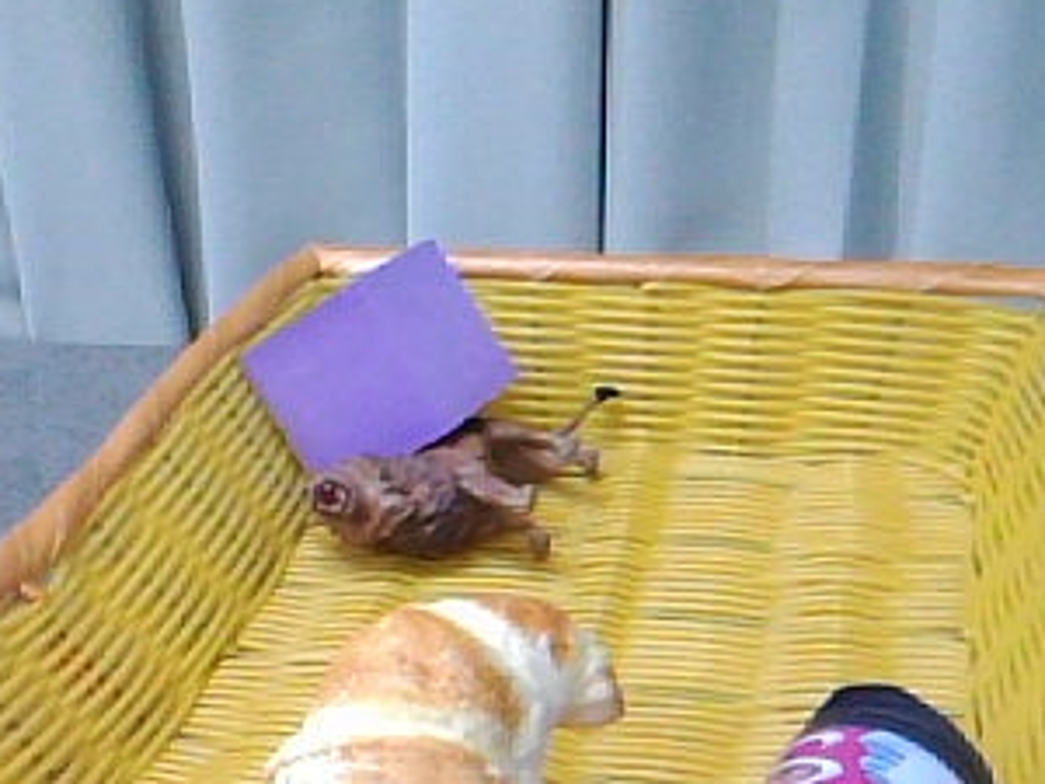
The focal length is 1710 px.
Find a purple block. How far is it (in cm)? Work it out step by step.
Position in the image: (398, 357)
Endpoints: (286, 428), (477, 307)
Size in pixels = sqrt((477 - 286)^2 + (428 - 307)^2) = 226 px
Physical size ≈ 7.8 cm
Distance from the camera = focal length * physical size / size in pixels = 1710 * 7.8 / 226 = 59.0 cm
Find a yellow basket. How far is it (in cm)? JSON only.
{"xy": [876, 472], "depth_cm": 59.4}
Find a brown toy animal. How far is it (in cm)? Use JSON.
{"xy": [437, 500], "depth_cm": 54.3}
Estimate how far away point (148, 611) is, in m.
0.507
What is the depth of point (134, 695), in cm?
48.5
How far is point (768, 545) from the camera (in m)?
0.560
